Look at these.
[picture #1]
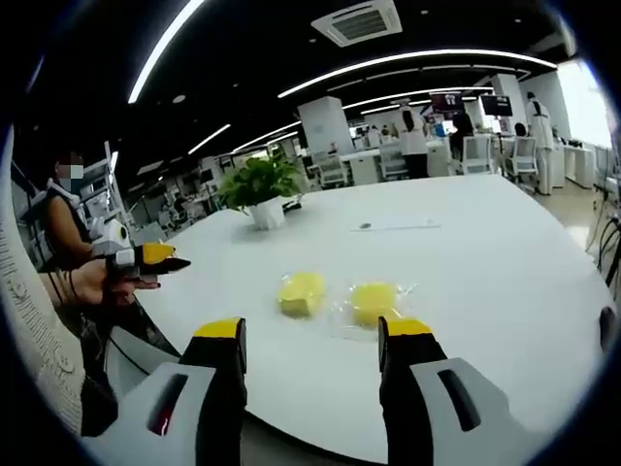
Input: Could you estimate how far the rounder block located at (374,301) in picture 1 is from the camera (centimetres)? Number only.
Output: 30
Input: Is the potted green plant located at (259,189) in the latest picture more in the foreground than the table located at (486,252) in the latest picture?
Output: No.
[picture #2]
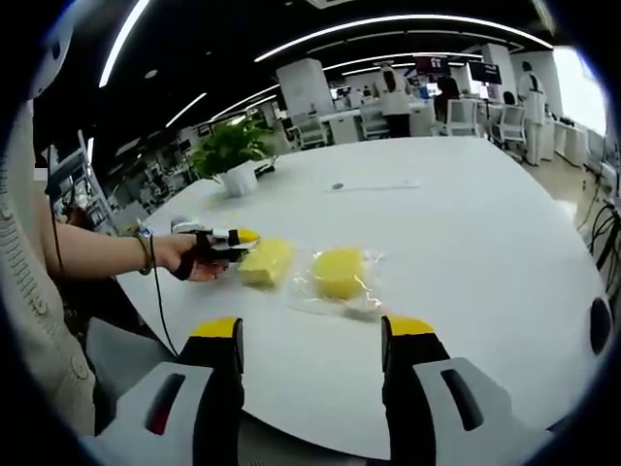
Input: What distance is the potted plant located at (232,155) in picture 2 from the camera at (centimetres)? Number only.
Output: 74
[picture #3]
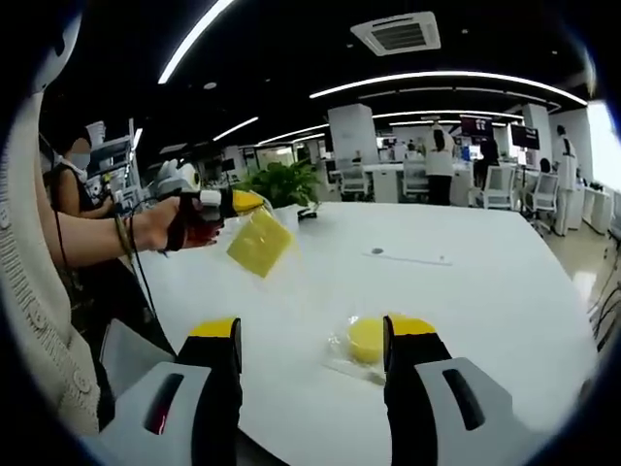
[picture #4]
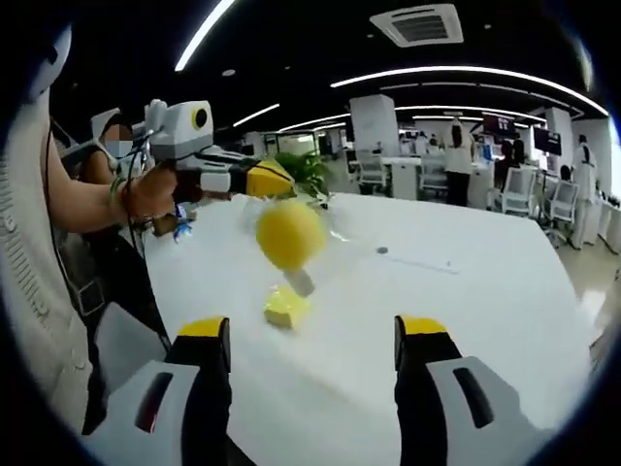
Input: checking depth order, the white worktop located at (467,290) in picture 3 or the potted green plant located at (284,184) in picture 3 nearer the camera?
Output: white worktop
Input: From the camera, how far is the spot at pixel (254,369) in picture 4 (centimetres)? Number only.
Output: 29
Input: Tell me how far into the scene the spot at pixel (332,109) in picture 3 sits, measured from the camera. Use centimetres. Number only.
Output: 522
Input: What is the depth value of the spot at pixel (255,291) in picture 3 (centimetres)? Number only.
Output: 53
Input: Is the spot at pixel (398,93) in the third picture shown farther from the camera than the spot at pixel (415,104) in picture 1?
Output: No.
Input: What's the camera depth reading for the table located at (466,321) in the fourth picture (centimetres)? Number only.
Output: 29
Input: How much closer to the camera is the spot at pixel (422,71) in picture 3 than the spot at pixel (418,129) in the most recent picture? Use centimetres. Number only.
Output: 252
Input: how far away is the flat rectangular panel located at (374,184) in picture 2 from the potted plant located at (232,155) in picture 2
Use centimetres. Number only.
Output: 55
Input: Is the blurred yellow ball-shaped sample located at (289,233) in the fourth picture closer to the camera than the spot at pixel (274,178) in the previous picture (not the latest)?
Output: Yes.
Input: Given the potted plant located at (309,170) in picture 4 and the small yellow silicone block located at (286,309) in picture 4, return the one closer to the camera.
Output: small yellow silicone block
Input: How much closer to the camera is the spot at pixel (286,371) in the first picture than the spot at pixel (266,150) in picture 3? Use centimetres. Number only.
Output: 528
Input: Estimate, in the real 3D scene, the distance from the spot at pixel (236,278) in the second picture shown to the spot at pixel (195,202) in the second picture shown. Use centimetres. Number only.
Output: 91
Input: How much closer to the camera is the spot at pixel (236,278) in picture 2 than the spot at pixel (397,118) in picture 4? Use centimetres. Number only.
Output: 483
